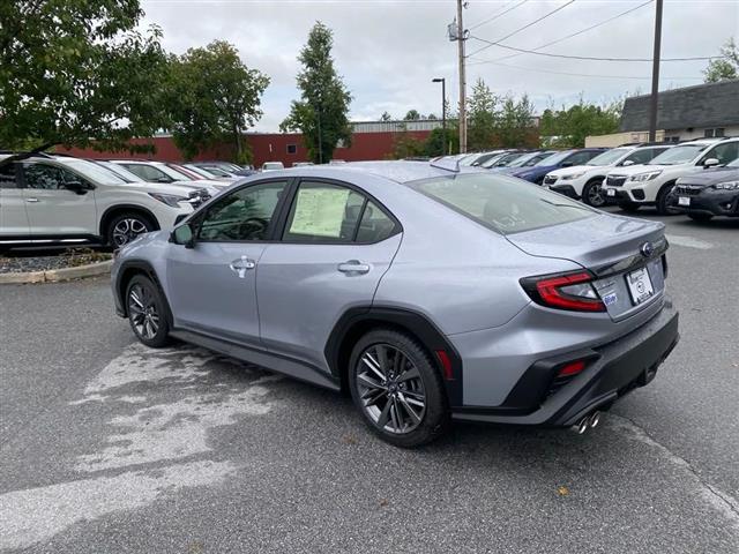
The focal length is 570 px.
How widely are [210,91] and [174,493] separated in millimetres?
38587

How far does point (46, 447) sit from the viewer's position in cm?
334

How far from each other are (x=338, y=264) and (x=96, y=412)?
1983 mm

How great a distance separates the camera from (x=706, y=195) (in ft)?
33.3

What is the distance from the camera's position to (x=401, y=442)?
10.4ft

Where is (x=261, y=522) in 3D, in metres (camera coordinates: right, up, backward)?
(-0.49, -1.12, -2.61)

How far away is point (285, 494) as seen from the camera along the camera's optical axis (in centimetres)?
282

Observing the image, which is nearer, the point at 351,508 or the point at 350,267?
the point at 351,508

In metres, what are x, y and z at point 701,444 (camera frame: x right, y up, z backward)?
(1.81, -0.92, -3.11)

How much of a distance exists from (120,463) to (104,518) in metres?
0.52

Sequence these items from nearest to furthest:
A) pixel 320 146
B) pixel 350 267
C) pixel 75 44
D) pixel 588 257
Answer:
1. pixel 588 257
2. pixel 350 267
3. pixel 75 44
4. pixel 320 146

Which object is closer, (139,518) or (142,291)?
(139,518)

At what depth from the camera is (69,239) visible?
29.9ft

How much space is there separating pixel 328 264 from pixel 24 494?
1950 mm

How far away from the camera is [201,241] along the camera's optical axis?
423cm

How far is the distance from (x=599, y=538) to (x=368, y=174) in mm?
2236

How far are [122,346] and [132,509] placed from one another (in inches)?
104

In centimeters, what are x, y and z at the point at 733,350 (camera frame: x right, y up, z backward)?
(286, -58, -448)

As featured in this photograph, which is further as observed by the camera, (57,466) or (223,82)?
(223,82)

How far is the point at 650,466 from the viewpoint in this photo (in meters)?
2.93

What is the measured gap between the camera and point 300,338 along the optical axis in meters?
3.50

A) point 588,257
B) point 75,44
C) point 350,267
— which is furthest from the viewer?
point 75,44

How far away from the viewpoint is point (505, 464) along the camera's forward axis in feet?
9.94
